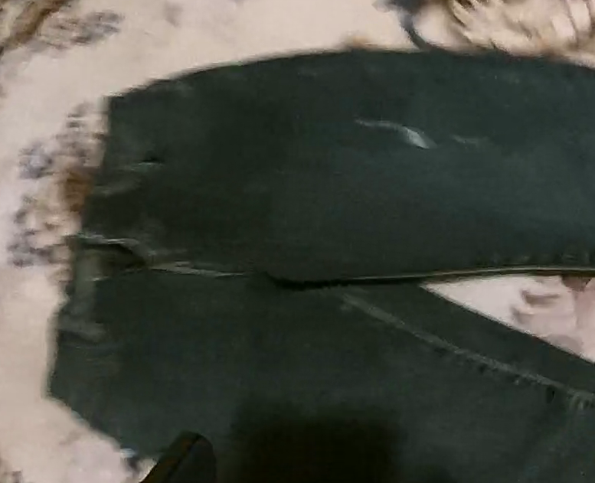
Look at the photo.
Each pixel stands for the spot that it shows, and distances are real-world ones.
If I drew a straight line from point (230, 415) to point (66, 93), how long would it be? Answer: About 43.1 centimeters
What margin of depth does point (207, 178) have over point (230, 415)? Answer: About 4.8 centimeters
Would you say point (66, 93) sits under 120 centimeters away from the camera? Return a boolean. Answer: True
